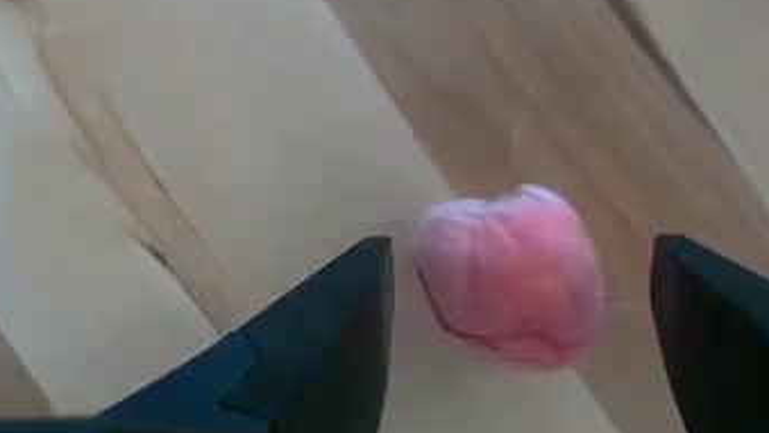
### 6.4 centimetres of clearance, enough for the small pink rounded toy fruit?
yes

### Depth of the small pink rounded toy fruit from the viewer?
About 11.6 centimetres from the camera.

